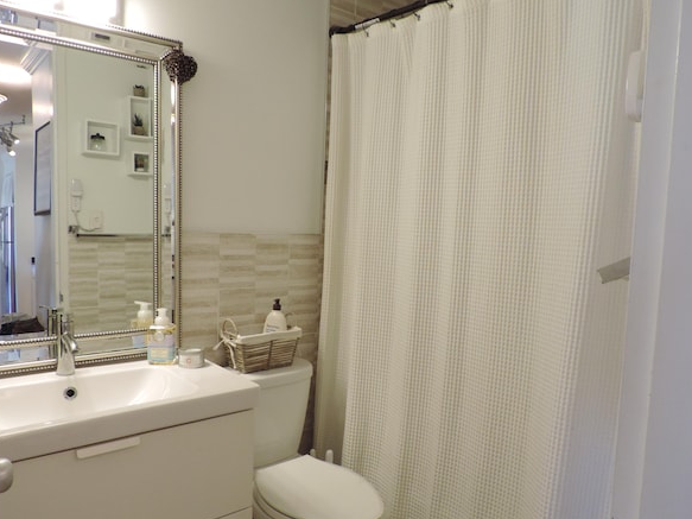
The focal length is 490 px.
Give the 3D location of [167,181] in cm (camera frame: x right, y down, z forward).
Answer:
(-63, -27, 172)

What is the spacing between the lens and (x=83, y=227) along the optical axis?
1.57 m

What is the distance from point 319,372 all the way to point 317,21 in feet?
4.93

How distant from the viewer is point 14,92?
1418 millimetres

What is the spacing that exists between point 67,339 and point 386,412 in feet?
3.63

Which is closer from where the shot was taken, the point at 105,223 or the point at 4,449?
the point at 4,449

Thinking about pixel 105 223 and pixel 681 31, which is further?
pixel 105 223

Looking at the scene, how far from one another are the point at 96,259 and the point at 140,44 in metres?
0.73

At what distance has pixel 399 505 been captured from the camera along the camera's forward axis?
1.75 metres

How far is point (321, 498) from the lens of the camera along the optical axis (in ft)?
5.12

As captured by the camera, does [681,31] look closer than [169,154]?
Yes

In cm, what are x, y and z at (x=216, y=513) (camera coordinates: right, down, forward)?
(-37, 72, 138)

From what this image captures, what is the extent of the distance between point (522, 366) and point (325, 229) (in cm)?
98

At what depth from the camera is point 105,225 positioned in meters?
1.61

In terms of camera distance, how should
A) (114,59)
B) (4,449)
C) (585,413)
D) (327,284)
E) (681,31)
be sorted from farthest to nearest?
1. (327,284)
2. (114,59)
3. (585,413)
4. (4,449)
5. (681,31)

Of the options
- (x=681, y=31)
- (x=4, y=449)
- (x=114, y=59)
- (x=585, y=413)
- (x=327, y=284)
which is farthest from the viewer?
(x=327, y=284)

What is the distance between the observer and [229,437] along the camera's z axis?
1384 mm

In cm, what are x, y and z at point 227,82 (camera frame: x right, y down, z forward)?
(-45, -67, 185)

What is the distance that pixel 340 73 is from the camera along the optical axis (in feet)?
6.64

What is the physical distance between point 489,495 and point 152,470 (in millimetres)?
996

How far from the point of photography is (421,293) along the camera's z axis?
1704 millimetres

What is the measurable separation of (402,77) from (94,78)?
1044 millimetres

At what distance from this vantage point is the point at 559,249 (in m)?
1.33
